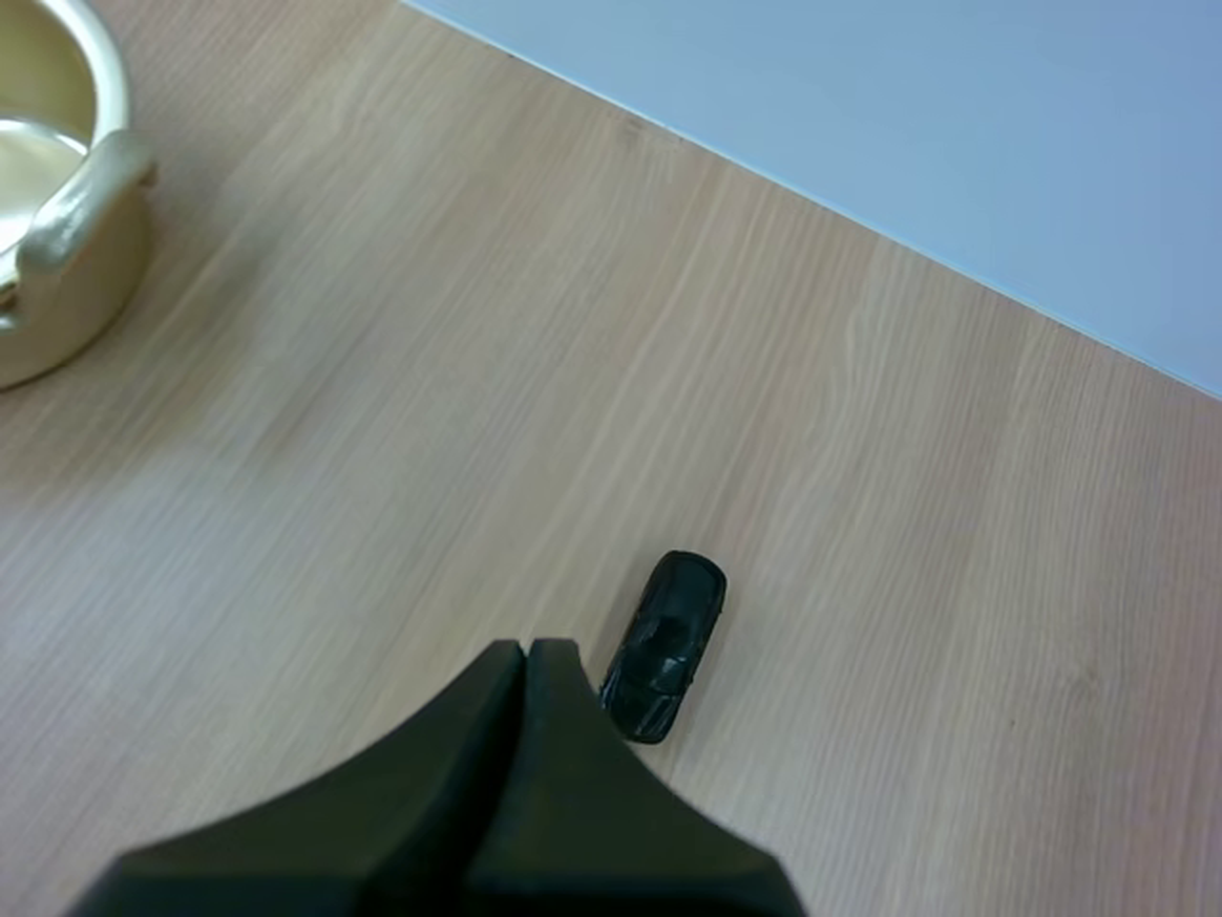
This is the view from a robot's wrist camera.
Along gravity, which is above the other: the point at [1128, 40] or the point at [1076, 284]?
It's the point at [1128, 40].
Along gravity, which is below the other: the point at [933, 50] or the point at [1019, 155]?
It's the point at [1019, 155].
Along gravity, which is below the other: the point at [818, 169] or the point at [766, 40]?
The point at [818, 169] is lower.
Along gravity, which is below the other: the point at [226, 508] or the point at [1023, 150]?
It's the point at [226, 508].
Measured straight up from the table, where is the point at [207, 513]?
Its height is 0.0cm.
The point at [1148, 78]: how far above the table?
Its height is 11.5cm.
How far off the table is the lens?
The camera is at 27.5cm.
